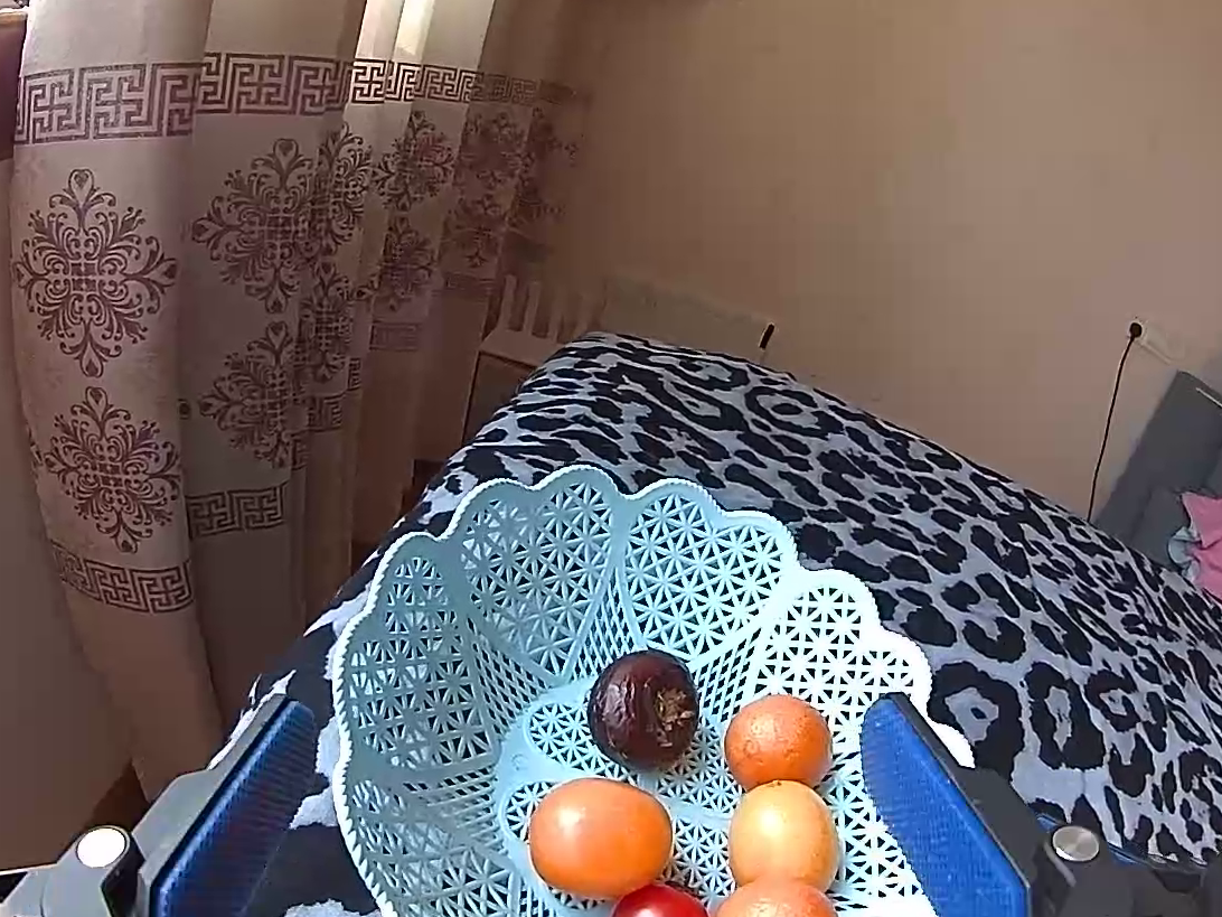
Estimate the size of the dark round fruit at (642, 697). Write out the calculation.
Actual size ≈ 3.8 cm
Endpoints: (642, 652), (642, 766)
Size in pixels = 766 - 652 = 114 px
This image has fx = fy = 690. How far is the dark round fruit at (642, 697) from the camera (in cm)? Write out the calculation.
Depth = focal length * actual size / size in pixels = 690 * 3.8 / 114 = 23.0 cm
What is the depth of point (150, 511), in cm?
47.7
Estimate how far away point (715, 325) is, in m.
1.653
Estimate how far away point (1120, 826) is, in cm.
25.7
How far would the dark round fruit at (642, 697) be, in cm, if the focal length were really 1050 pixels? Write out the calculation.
Depth = focal length * actual size / size in pixels = 1050 * 3.8 / 114 = 35.0 cm
